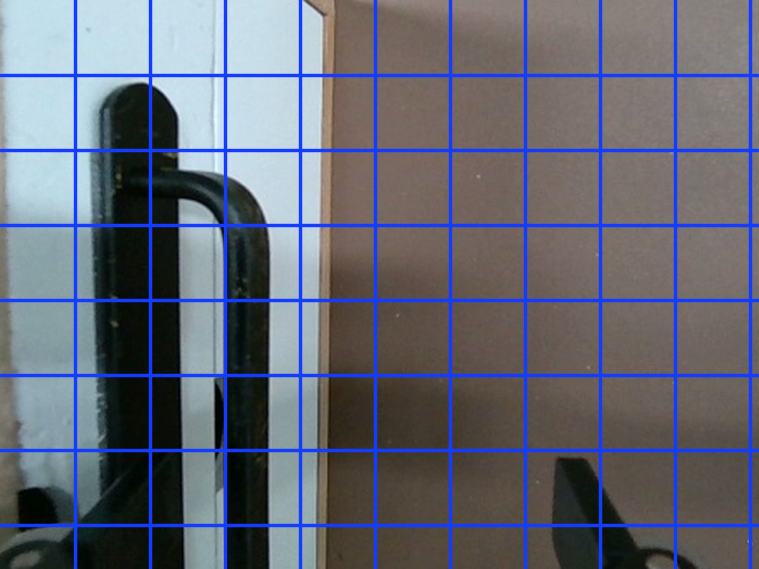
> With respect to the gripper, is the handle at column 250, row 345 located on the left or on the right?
I'm going with left.
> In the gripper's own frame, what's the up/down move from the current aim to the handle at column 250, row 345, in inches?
Go 1.6 in up.
